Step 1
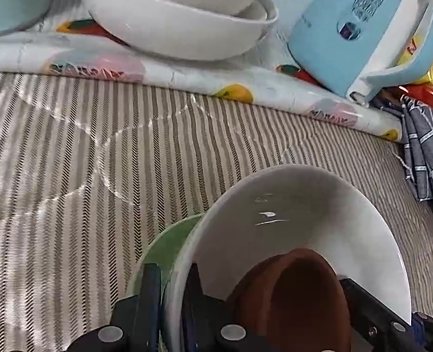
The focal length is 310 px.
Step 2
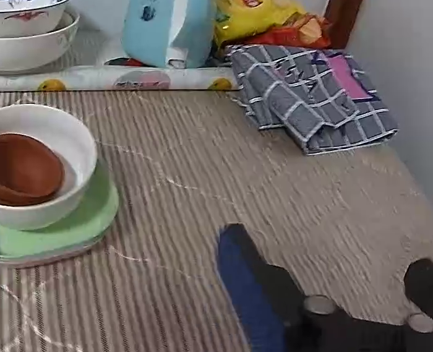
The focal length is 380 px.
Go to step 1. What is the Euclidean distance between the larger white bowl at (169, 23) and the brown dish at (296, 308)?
The real-world distance between the larger white bowl at (169, 23) and the brown dish at (296, 308) is approximately 19.5 centimeters.
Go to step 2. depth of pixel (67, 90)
Looking through the camera, pixel (67, 90) is about 45.7 centimeters away.
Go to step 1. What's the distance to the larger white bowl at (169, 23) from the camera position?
Measured from the camera, the larger white bowl at (169, 23) is 20.3 centimeters away.
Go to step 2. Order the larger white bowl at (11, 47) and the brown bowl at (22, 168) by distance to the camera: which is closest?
From the camera's viewpoint, the closer of the larger white bowl at (11, 47) and the brown bowl at (22, 168) is the brown bowl.
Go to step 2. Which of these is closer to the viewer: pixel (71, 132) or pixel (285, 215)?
Looking at pixel (71, 132) and pixel (285, 215), what sits nearer the lens is pixel (71, 132).
